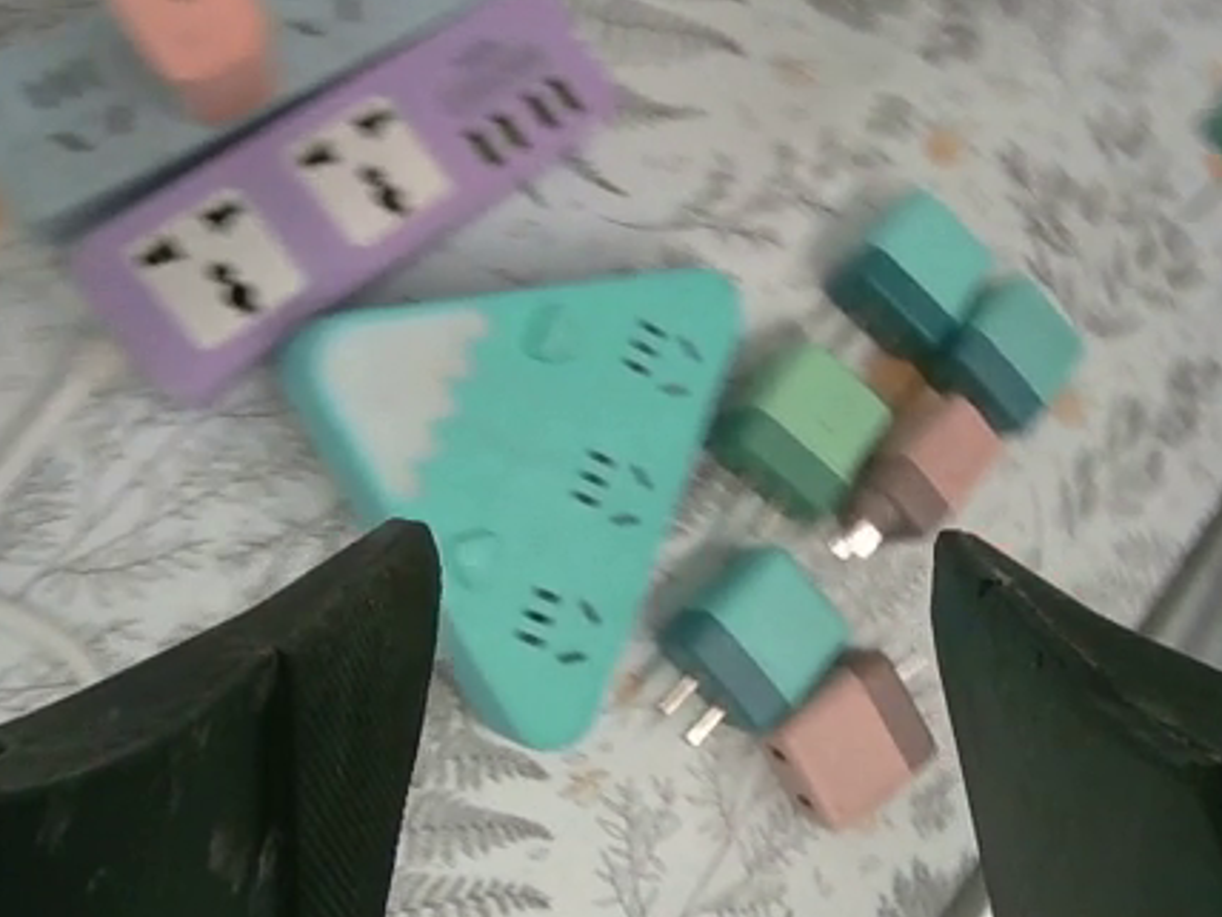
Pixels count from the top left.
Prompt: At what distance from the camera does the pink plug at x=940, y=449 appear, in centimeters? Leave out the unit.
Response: 35.7

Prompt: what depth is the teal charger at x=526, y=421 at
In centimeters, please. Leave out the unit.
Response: 31.4

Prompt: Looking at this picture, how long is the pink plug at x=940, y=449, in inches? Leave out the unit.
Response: 2.6

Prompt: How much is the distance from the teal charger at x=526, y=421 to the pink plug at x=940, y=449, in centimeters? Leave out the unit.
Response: 13.4

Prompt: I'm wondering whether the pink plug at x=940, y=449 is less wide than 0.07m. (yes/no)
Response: yes

